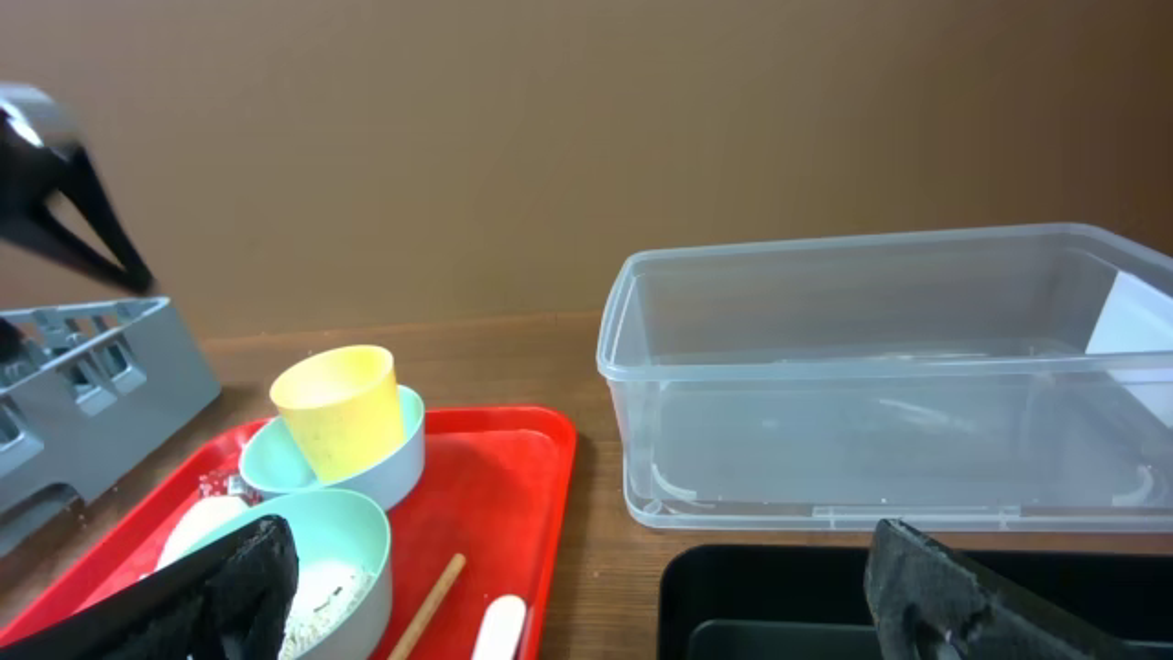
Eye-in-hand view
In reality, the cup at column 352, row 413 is 6.8 cm wide.
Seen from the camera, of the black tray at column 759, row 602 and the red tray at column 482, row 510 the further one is the red tray.
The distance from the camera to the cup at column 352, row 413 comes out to 35.2 cm.
